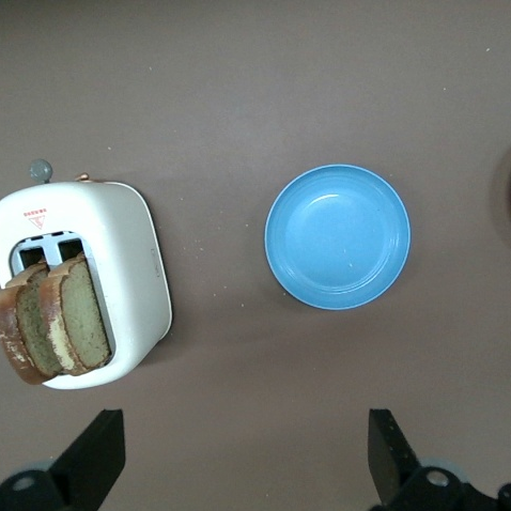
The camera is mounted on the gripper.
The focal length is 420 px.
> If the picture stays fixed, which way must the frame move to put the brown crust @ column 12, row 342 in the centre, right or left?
Left.
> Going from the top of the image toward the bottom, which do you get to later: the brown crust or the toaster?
The brown crust.
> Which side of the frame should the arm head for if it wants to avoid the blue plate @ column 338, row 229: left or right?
Left.
